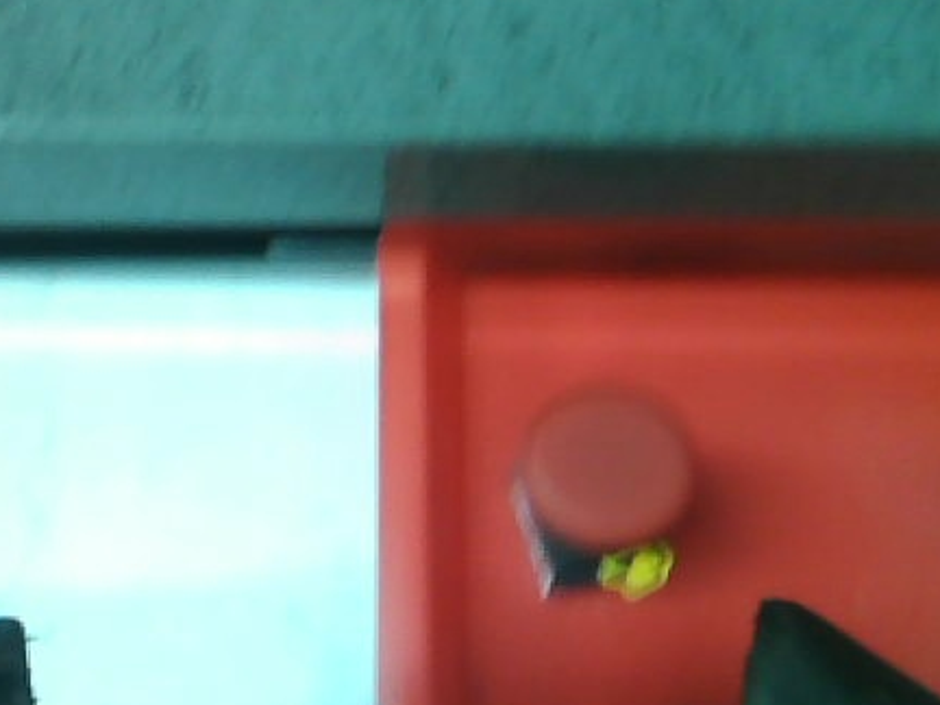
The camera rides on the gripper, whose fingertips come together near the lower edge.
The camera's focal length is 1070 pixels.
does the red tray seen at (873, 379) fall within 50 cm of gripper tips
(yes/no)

Yes

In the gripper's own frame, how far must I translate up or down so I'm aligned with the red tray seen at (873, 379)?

Down by 3.3 cm

